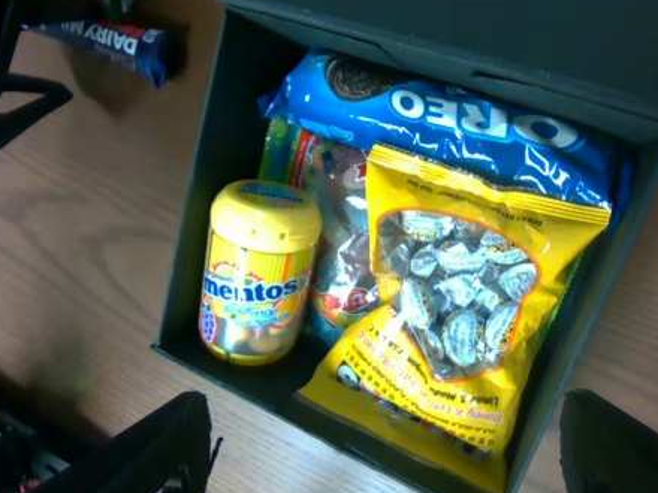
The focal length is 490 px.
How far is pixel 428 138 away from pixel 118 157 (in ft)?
0.813

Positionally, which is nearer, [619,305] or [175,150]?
[619,305]

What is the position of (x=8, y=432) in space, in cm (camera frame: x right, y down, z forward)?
(-26.3, 15.4, 42.7)

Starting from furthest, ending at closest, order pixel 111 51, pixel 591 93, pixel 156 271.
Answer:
pixel 156 271
pixel 111 51
pixel 591 93

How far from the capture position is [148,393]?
0.395 meters

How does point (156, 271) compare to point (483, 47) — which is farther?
point (156, 271)

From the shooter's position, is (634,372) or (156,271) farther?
(156,271)

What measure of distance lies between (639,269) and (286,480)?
27.1 centimetres

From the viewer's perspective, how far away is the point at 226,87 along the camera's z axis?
0.238 m

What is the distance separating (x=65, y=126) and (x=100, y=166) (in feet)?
0.149

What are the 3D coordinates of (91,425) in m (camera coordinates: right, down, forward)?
(-0.200, 0.152, 0.432)

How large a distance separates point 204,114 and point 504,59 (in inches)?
5.39

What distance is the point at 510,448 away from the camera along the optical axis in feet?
0.761

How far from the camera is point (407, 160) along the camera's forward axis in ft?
0.753

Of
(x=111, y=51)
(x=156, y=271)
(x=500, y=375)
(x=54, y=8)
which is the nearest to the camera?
(x=500, y=375)

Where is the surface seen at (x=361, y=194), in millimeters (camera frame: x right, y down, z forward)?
(18, -28, 262)

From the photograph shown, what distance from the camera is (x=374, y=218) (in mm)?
238

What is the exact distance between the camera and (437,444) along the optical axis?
9.46 inches

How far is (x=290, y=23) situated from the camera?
0.215 metres

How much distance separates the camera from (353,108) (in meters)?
0.240

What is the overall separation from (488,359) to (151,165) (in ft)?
0.877

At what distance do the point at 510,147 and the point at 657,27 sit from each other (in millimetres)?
70

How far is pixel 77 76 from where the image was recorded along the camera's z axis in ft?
1.242
